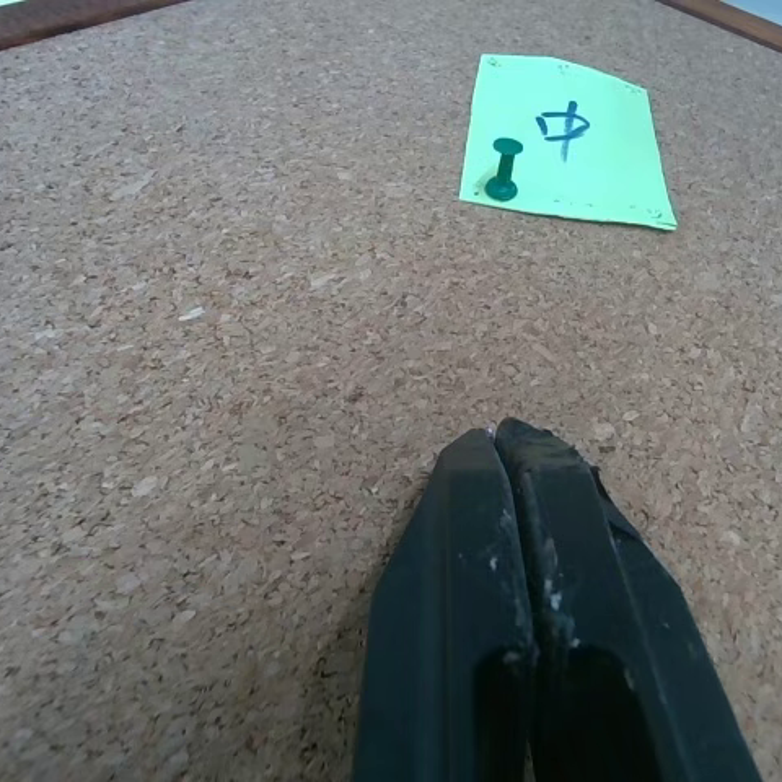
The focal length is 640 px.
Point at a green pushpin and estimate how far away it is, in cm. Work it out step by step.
Pixel: (500, 171)
Edge pixels: (499, 201), (506, 139)
Span in pixels = √((506 - 499)² + (201 - 139)²) = 62 px
Actual span ≈ 1.4 cm
Distance from the camera = focal length × actual span / span in pixels = 640 × 1.4 / 62 = 14.5 cm
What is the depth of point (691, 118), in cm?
18.9
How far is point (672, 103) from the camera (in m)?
0.193
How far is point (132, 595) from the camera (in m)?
0.085
